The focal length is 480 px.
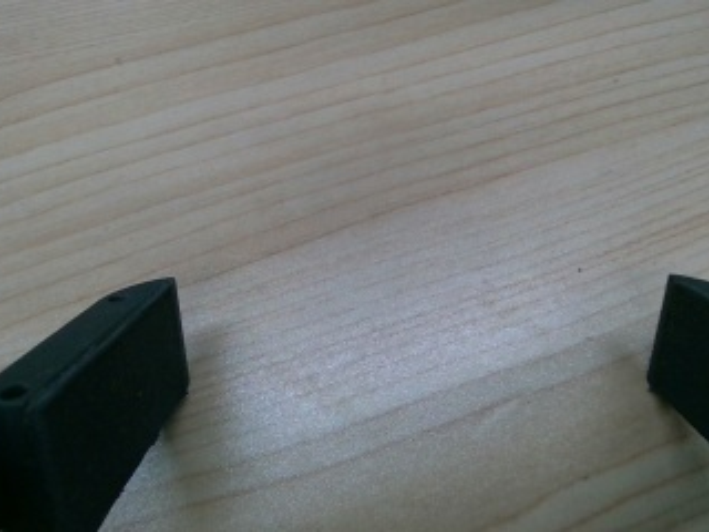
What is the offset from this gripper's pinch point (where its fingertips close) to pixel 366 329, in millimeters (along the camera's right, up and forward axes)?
(-9, -10, 23)

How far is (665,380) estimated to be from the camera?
0.097 metres

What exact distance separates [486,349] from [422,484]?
0.040 meters

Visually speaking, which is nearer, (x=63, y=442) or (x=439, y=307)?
(x=63, y=442)

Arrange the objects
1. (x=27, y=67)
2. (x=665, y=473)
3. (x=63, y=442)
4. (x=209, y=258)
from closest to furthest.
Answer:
(x=63, y=442) < (x=665, y=473) < (x=209, y=258) < (x=27, y=67)

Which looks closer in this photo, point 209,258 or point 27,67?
point 209,258

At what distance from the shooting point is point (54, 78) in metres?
0.185

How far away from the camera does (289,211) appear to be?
155mm

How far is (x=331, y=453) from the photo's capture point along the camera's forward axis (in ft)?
0.400

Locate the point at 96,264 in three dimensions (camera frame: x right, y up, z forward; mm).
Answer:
(-79, 0, 149)

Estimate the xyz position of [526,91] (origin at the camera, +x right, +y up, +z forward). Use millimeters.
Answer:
(63, 64, 174)

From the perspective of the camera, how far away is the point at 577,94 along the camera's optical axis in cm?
17.3

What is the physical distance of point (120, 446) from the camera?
7.6 centimetres

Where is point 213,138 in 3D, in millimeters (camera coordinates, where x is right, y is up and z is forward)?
(-49, 45, 169)

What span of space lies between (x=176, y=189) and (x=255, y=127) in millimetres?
35

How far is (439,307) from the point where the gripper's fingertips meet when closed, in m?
0.029

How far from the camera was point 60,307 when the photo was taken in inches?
5.59

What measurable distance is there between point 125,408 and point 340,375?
2.48 inches

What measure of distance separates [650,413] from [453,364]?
5.2 cm

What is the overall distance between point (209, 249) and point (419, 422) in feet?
0.265

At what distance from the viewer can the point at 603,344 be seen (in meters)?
0.132

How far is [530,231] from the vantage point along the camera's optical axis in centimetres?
14.9

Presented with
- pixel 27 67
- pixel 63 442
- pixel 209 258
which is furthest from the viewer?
pixel 27 67

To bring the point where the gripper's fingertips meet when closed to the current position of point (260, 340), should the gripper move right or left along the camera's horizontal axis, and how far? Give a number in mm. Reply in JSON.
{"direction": "left", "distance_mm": 39}

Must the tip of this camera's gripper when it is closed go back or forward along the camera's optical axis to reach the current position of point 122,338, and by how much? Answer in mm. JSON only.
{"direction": "back", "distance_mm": 37}

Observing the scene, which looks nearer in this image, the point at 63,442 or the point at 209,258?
the point at 63,442
